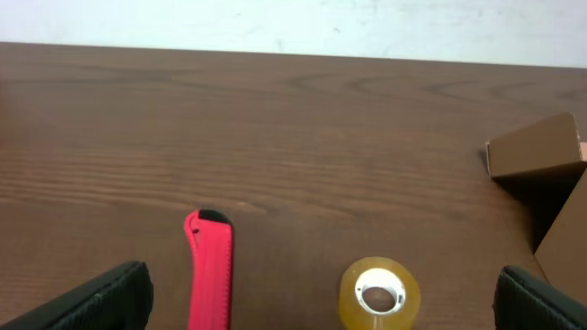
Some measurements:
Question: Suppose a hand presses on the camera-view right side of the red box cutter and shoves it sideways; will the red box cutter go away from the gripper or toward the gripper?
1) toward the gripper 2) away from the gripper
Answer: 2) away from the gripper

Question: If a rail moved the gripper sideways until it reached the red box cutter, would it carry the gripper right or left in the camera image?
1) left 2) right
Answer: 1) left

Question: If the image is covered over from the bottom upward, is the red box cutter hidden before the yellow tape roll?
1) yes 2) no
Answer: 2) no

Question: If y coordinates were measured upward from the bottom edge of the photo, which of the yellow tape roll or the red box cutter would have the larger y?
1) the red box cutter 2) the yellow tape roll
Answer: 1) the red box cutter

